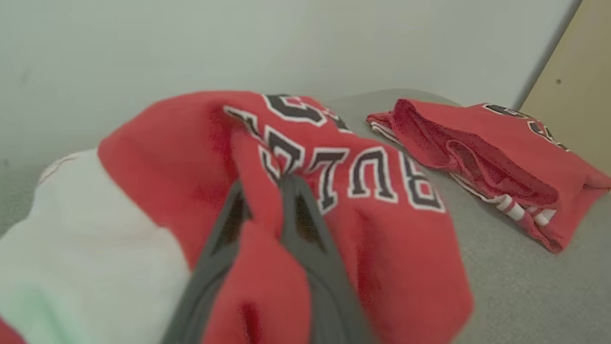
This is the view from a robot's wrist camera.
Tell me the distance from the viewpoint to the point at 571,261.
Roughly 0.333 metres
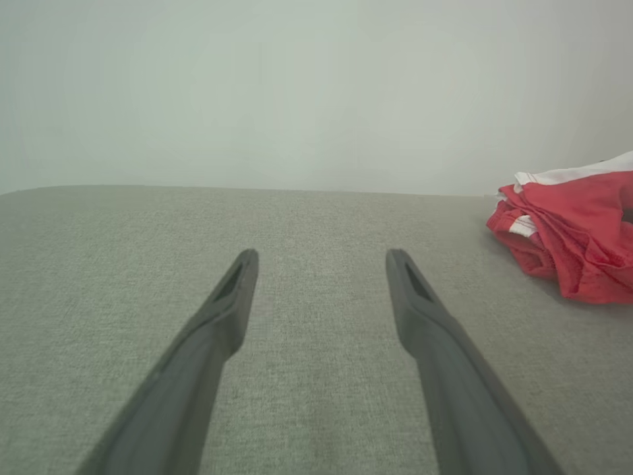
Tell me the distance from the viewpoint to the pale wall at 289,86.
Roughly 0.488 metres
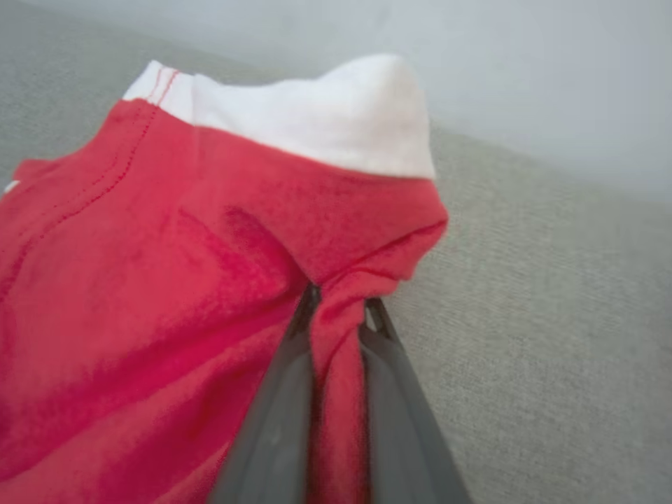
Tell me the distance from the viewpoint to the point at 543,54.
Roughly 0.286 metres
